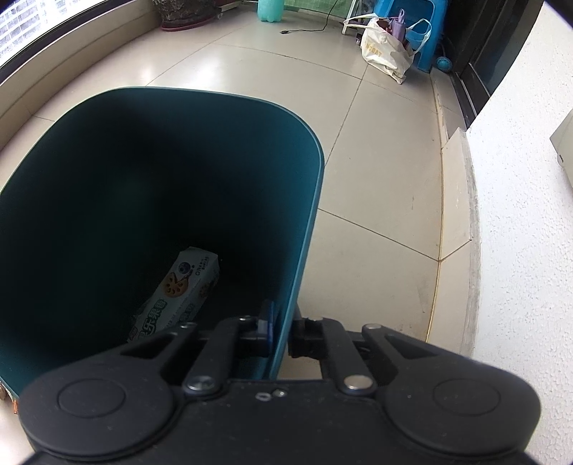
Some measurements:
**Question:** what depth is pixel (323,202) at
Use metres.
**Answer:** 0.476 m

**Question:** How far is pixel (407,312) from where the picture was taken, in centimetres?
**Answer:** 40.4 cm

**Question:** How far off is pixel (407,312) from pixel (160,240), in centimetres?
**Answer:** 39.1 cm

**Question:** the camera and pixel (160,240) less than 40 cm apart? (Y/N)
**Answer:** Y

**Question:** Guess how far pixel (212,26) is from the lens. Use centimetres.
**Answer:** 85.1 cm

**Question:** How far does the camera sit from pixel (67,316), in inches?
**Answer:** 6.9 in

